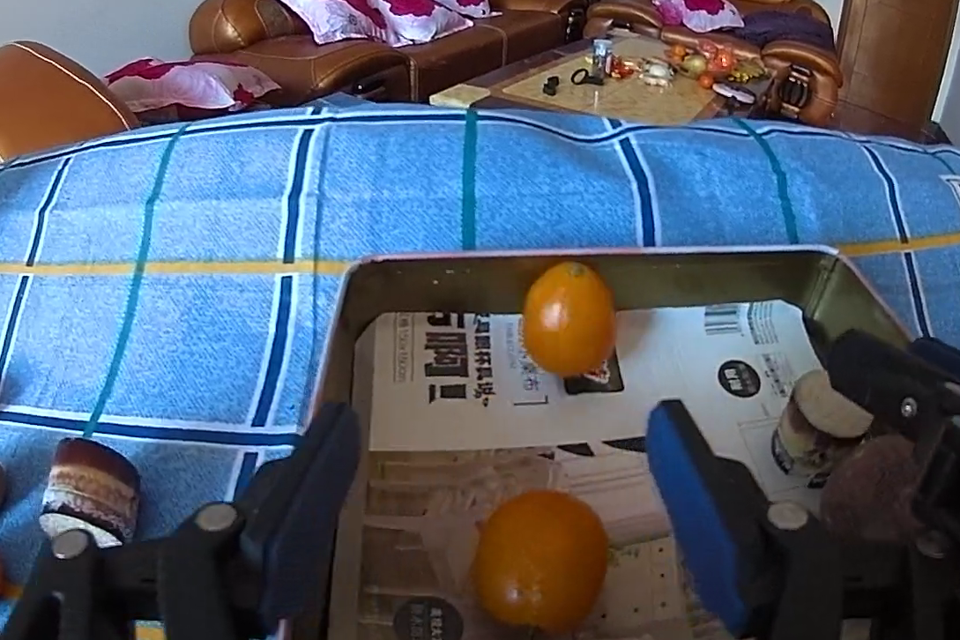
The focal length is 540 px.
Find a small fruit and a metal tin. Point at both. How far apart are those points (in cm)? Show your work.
Small fruit: pixel (568, 319), depth ≈ 17.6 cm
Metal tin: pixel (813, 279), depth ≈ 20.8 cm
Offset in the image plane ≈ 11.5 cm
Depth offset = 20.8 − 17.6 = 3.2 cm
Straight-line distance = √(offset in the image plane² + depth offset²) = √(11.5² + 3.2²) = 11.9 cm
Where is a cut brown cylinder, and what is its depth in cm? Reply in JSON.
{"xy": [93, 486], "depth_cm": 12.0}
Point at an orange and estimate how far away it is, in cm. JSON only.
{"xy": [539, 565], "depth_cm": 11.4}
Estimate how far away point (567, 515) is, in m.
0.12
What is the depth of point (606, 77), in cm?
158.5
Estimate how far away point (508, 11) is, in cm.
286.3
